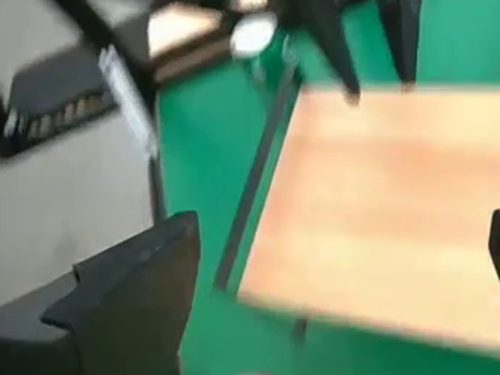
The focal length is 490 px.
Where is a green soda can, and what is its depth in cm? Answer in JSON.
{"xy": [259, 52], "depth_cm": 53.9}
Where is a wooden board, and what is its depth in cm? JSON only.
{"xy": [404, 165], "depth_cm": 38.5}
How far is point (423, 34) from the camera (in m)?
0.635
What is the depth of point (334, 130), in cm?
42.3
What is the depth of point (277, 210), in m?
0.400
